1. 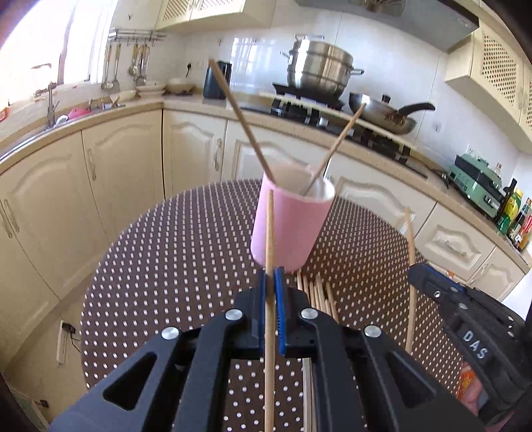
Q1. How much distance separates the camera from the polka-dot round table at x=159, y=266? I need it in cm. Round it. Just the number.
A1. 22

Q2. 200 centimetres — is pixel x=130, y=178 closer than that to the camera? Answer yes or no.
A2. Yes.

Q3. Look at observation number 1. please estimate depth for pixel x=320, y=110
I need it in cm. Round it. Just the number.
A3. 67

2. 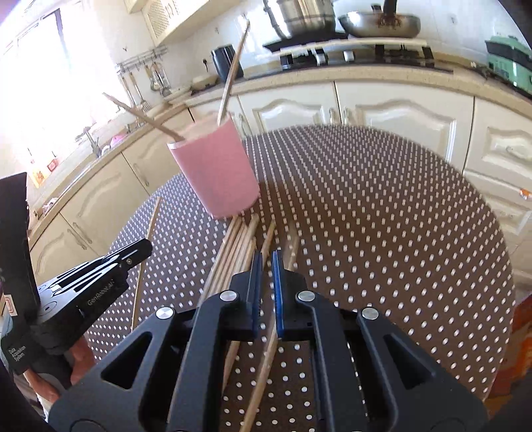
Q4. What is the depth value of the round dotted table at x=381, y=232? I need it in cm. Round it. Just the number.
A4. 17

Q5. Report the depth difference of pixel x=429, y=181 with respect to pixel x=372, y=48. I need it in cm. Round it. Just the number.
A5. -35

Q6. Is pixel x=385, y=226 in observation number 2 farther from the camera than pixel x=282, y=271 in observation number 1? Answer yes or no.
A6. Yes.

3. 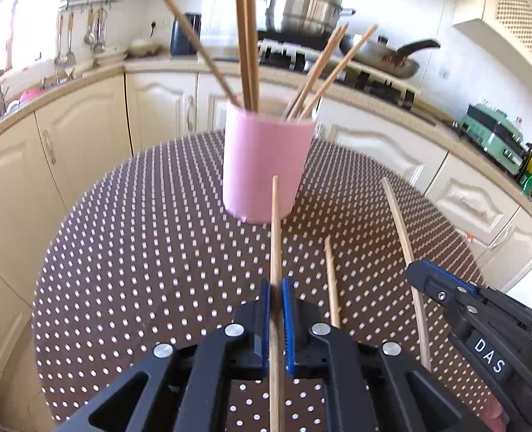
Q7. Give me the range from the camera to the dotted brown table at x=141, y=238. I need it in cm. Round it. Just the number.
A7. 20

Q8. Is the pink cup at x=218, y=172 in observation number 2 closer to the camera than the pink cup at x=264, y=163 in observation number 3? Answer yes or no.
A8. No.

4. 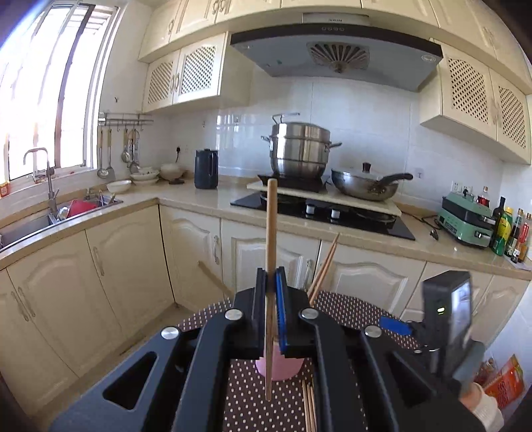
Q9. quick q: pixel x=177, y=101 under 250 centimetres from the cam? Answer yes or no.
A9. Yes.

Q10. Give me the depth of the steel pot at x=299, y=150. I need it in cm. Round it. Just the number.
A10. 81

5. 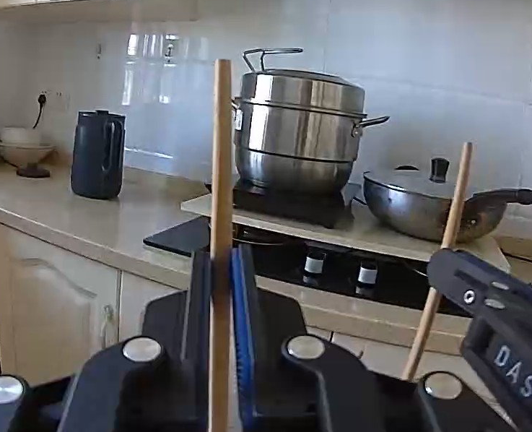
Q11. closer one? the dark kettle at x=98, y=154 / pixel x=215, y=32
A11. dark kettle at x=98, y=154

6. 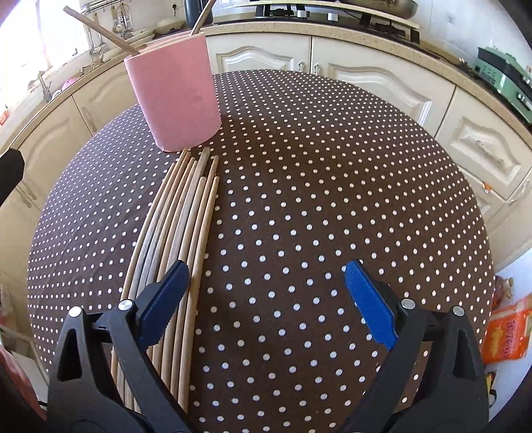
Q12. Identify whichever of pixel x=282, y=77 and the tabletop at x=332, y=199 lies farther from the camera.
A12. pixel x=282, y=77

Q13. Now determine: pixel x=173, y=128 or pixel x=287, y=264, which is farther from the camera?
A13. pixel x=173, y=128

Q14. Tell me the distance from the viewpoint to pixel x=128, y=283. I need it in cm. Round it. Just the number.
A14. 11

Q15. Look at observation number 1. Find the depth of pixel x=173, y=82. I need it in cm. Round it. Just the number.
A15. 107

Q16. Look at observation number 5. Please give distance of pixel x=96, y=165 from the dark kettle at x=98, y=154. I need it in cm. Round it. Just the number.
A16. 3

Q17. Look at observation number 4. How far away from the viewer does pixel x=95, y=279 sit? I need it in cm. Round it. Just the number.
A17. 63

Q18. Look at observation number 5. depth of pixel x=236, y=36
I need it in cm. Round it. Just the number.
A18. 125

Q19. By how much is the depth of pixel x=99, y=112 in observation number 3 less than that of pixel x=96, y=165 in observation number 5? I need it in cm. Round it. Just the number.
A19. 43

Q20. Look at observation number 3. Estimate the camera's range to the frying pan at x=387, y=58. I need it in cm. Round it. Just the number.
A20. 52

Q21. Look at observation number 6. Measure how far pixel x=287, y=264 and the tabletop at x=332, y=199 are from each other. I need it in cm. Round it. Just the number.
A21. 6

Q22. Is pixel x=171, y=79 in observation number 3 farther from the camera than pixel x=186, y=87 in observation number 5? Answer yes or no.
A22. No.

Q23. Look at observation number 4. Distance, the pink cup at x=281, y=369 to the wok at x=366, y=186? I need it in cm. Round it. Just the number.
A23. 69

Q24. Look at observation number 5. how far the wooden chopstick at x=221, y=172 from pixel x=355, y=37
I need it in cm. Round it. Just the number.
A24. 113

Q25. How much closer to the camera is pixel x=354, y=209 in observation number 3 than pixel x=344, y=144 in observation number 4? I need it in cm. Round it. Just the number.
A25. 79

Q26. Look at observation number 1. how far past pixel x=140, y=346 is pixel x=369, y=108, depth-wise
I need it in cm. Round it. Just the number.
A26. 48

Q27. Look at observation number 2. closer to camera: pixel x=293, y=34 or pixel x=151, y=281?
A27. pixel x=151, y=281

